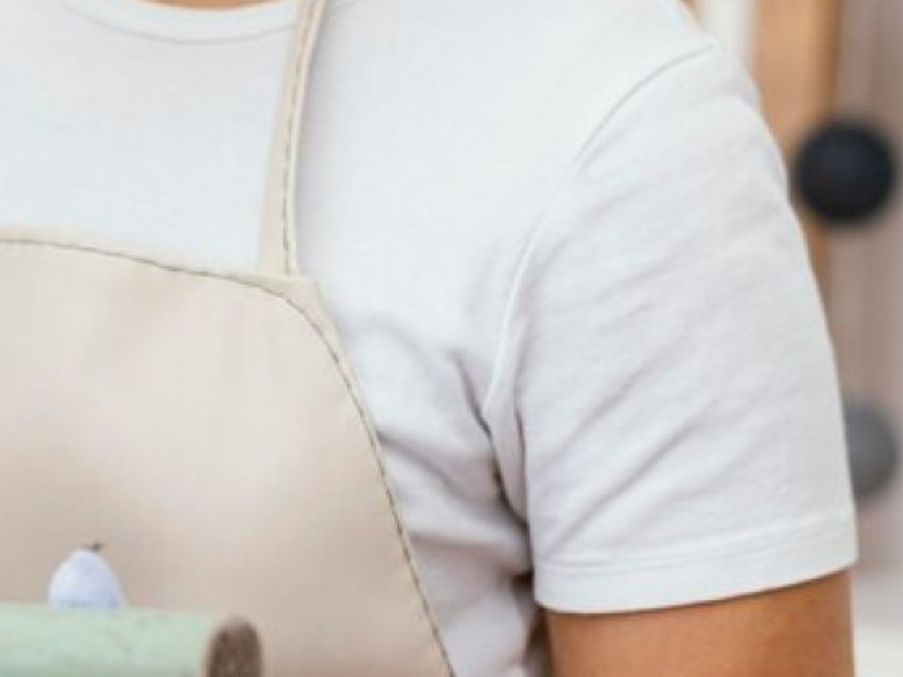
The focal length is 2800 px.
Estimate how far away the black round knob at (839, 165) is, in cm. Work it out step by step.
Endpoints: (845, 115), (845, 228)
True span ≈ 6.8 cm
Span in the image = 228 - 115 = 113 px
Depth = focal length × true span / span in the image = 2800 × 6.8 / 113 = 168.5 cm
